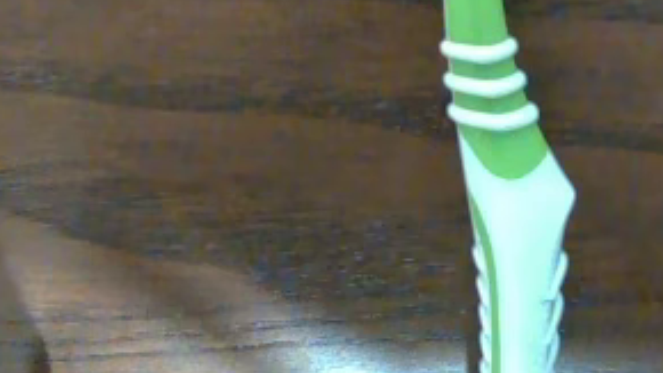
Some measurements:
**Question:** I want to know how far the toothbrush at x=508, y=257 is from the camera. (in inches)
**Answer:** ~3.3 inches

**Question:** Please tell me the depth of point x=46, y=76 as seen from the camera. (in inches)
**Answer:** ~3.4 inches

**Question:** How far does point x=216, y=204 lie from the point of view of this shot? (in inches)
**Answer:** ~3.6 inches

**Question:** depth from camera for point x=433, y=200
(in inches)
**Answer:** ~3.5 inches

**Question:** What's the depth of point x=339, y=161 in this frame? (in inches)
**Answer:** ~3.5 inches

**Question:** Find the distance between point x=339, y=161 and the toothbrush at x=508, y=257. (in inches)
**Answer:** ~0.9 inches

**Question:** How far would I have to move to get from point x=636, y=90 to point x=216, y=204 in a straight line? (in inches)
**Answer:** ~2.0 inches

